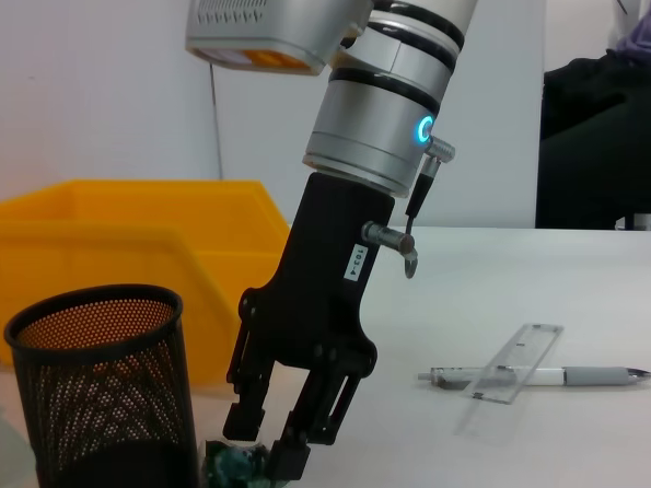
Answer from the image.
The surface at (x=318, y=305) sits 29.7 cm from the camera.
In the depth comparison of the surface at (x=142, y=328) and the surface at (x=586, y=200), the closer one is the surface at (x=142, y=328).
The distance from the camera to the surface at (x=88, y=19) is 61.4 cm.
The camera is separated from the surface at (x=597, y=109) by 107.3 cm.
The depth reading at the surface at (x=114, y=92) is 65.6 cm.
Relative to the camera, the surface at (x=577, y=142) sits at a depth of 98.1 cm.
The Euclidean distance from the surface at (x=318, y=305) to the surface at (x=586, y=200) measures 78.3 cm.
